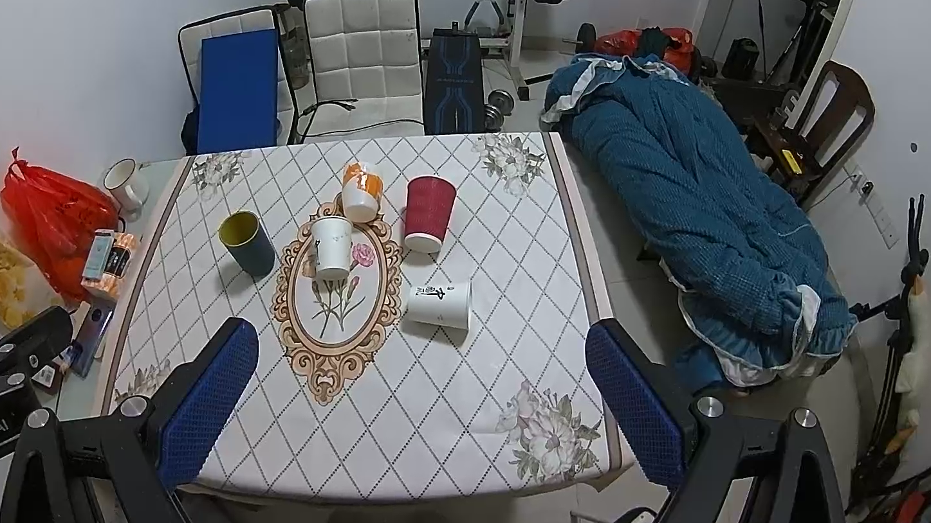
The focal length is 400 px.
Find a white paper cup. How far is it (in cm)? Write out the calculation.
Pixel: (332, 233)
Edge pixels: (331, 216), (331, 281)
Apparent span = 281 − 216 = 65 px
Real span ≈ 10.5 cm
Depth = focal length × real span / apparent span = 400 × 10.5 / 65 = 64.6 cm
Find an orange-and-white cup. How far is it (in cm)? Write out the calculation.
Pixel: (361, 181)
Edge pixels: (362, 161), (362, 222)
Apparent span = 222 − 161 = 61 px
Real span ≈ 11.1 cm
Depth = focal length × real span / apparent span = 400 × 11.1 / 61 = 72.8 cm
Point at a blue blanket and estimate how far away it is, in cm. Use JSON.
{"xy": [747, 259], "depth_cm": 91.5}
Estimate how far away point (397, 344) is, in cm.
57.9
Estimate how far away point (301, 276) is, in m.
0.657
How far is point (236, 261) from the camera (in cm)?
67.6
